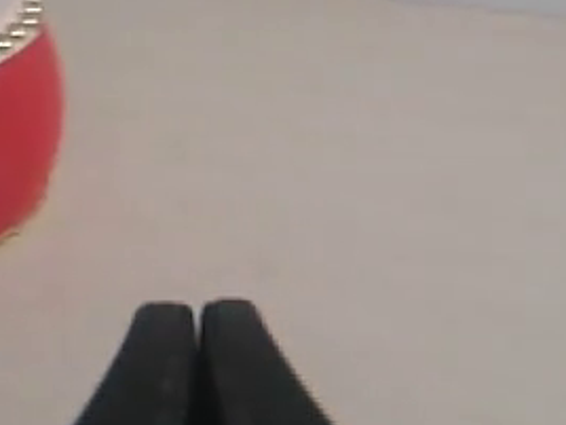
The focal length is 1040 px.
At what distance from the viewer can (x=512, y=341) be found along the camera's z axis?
428mm

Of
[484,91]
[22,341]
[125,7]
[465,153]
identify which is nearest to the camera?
[22,341]

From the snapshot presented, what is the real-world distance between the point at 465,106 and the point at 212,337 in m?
0.493

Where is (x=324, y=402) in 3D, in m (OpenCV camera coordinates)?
(0.014, 0.069, 0.396)

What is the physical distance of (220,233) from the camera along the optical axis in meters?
0.477

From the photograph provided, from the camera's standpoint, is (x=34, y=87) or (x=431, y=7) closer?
(x=34, y=87)

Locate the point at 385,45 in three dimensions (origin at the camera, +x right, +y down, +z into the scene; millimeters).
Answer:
(63, -103, 641)

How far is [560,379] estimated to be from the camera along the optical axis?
41.3cm

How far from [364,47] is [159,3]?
5.71 inches

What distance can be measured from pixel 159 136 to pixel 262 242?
10.4cm

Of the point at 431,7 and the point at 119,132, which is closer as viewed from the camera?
the point at 119,132

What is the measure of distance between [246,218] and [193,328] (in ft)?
1.242

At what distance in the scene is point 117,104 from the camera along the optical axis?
0.570 metres

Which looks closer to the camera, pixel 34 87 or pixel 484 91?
pixel 34 87

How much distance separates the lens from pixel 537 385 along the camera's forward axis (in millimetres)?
410

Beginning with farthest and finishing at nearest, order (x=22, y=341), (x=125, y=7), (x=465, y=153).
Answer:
(x=125, y=7)
(x=465, y=153)
(x=22, y=341)

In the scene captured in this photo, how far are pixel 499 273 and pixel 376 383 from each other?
0.089 m

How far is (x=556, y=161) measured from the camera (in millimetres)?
539

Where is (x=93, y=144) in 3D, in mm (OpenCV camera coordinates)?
(-98, -35, 537)

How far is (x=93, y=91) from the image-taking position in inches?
22.92

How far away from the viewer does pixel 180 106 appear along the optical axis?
1.870 ft

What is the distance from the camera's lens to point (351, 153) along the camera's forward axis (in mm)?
538

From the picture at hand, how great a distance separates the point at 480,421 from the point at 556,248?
11.6 cm
